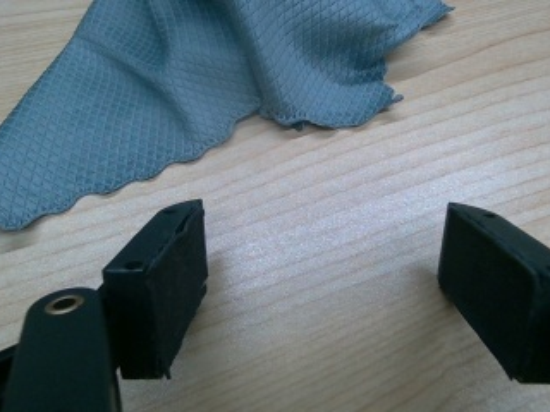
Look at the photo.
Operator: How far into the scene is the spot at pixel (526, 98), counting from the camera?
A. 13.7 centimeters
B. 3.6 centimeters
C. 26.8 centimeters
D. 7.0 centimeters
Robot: A. 13.7 centimeters
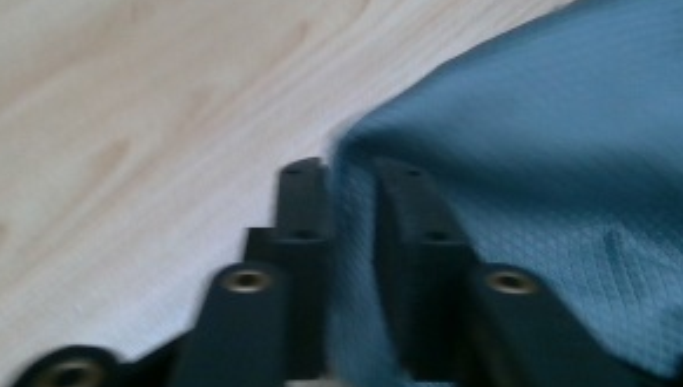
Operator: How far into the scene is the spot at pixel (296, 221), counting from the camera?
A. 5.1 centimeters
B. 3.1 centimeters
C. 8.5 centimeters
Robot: C. 8.5 centimeters
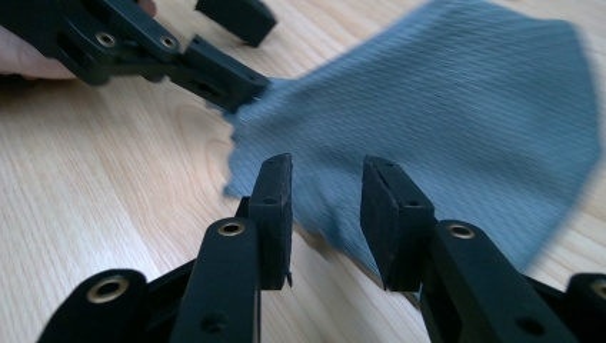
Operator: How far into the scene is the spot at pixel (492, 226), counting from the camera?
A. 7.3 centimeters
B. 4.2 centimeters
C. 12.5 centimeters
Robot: C. 12.5 centimeters
